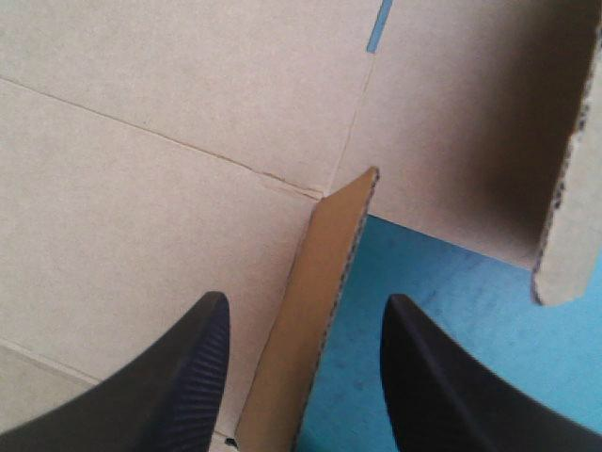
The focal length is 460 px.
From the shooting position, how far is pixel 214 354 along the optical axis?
0.104 metres

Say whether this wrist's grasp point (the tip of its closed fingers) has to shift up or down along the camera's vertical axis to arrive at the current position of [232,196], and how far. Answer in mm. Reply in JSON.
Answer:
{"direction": "up", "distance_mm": 35}

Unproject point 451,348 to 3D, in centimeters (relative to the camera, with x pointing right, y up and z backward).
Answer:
(3.0, -2.8, -9.2)

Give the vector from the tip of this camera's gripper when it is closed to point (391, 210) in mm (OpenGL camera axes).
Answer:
(36, 30, -65)

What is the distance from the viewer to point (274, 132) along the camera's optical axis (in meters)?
0.190

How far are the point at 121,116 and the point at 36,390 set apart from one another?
12.5 cm

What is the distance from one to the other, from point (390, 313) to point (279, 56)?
120mm

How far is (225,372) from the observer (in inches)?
4.61

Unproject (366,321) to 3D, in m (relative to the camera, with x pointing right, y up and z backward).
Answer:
(0.027, -0.049, -0.192)

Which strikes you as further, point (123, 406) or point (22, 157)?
point (22, 157)

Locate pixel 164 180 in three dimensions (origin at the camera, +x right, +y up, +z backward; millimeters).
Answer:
(-58, 10, -198)

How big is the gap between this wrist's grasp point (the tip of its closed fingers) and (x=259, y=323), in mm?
79

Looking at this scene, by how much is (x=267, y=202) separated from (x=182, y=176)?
38mm

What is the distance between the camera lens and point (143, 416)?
67 mm

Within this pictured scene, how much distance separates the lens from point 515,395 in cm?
7.6

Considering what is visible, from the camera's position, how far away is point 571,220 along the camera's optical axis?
0.103 meters

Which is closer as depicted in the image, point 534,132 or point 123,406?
point 123,406

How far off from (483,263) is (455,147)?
0.154 ft

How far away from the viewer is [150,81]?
196 millimetres

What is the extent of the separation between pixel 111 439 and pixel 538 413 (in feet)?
0.200

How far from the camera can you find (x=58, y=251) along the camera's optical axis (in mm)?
205

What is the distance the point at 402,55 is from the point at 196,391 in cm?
14.5

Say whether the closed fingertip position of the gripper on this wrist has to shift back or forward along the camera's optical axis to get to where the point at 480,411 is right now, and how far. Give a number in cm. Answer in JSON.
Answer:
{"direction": "back", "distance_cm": 5.2}

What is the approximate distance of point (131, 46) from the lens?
196 mm
